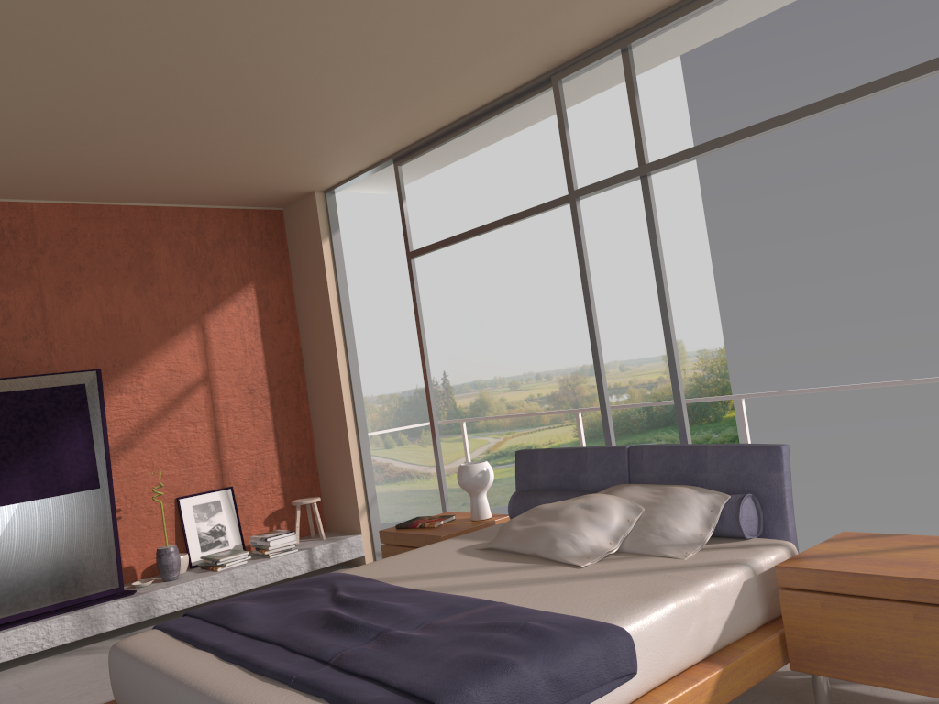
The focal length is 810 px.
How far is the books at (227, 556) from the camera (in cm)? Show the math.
Edge pixels: (202, 561), (248, 551)
True span ≈ 35.6 cm
Span in pixels = √((248 − 202)² + (561 − 551)²) = 47 px
Distance from the camera = focal length × true span / span in pixels = 810 × 35.6 / 47 = 613.5 cm
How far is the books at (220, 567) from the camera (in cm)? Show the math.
Edge pixels: (200, 568), (248, 562)
True span ≈ 36.7 cm
Span in pixels = √((248 − 200)² + (568 − 562)²) = 48 px
Distance from the camera = focal length × true span / span in pixels = 810 × 36.7 / 48 = 619.3 cm
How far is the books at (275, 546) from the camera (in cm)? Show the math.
Edge pixels: (250, 545), (297, 542)
True span ≈ 36.6 cm
Span in pixels = √((297 − 250)² + (545 − 542)²) = 47 px
Distance from the camera = focal length × true span / span in pixels = 810 × 36.6 / 47 = 630.8 cm
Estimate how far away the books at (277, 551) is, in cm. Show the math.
Edge pixels: (250, 553), (298, 550)
True span ≈ 37.7 cm
Span in pixels = √((298 − 250)² + (553 − 550)²) = 48 px
Distance from the camera = focal length × true span / span in pixels = 810 × 37.7 / 48 = 636.2 cm
